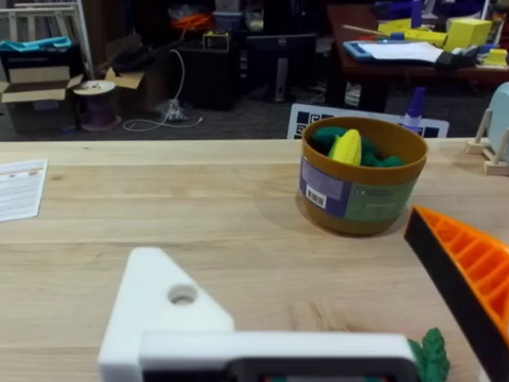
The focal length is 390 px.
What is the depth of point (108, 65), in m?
3.396
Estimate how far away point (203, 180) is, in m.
0.563
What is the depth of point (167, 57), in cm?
337.8
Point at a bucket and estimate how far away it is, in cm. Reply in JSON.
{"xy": [357, 195], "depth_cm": 41.6}
